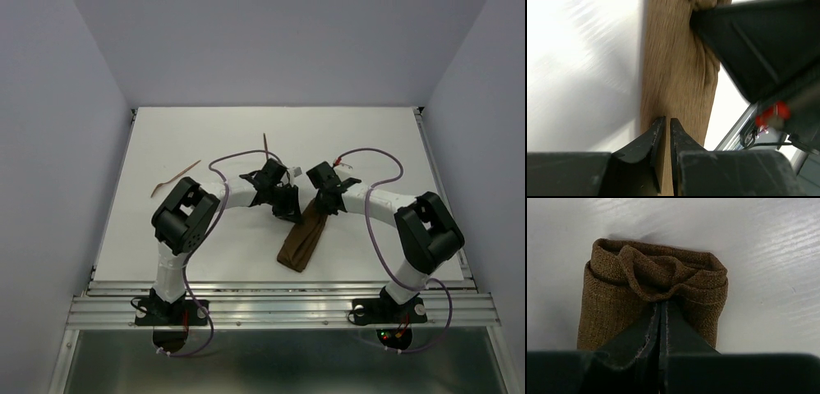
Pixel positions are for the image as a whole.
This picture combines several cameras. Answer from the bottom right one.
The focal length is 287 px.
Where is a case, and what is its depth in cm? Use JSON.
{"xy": [657, 274], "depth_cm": 13.3}
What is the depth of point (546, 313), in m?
0.175
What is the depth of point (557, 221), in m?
0.155
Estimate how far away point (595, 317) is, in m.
0.141
